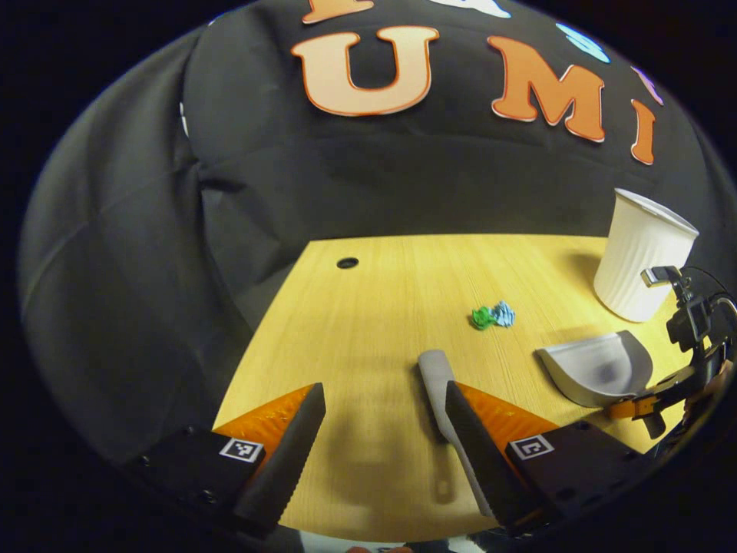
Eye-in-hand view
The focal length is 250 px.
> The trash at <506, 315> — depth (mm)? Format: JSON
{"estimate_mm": 364}
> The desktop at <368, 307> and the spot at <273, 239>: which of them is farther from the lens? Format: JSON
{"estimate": "spot at <273, 239>"}
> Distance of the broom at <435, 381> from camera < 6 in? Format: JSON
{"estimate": false}
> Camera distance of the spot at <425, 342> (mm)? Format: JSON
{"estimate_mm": 354}
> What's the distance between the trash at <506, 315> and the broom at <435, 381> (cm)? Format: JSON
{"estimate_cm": 20.8}
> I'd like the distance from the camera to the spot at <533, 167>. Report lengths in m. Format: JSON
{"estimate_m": 0.444}
